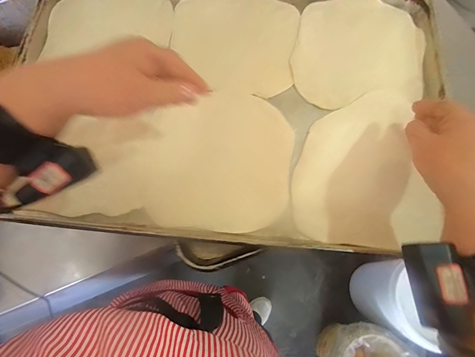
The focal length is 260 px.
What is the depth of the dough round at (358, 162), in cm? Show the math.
Edge pixels: (376, 91), (377, 249)
True size ~ 20.5 cm
Apparent size = sqrt((377 - 376)**2 + (249 - 91)**2) = 158 px
Depth = focal length * true size / apparent size = 260 * 20.5 / 158 = 33.7 cm
